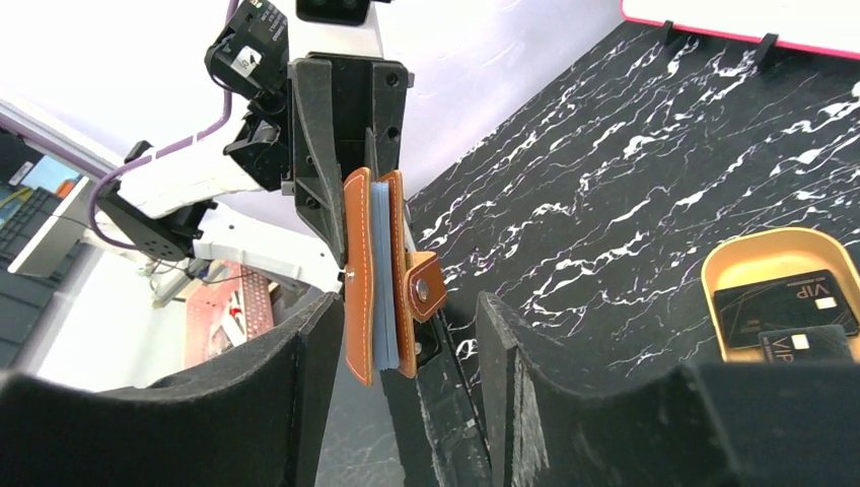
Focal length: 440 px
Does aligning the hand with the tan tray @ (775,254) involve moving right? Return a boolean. true
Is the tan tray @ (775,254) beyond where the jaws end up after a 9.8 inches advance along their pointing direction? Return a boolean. false
